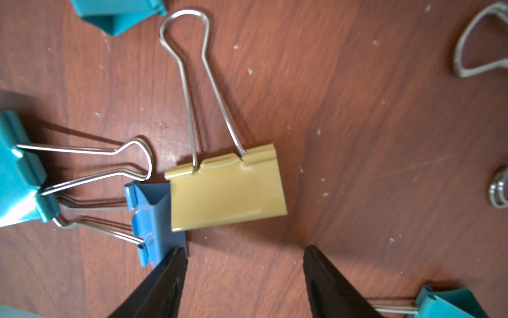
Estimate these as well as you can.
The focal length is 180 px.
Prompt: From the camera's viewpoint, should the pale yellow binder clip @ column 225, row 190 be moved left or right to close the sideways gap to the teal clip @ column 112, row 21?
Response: left

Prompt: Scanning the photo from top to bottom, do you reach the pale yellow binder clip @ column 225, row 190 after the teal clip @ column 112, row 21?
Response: yes

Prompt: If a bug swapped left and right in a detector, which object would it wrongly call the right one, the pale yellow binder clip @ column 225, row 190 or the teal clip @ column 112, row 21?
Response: the teal clip

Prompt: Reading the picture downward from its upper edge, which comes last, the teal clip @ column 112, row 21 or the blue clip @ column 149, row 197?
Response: the blue clip

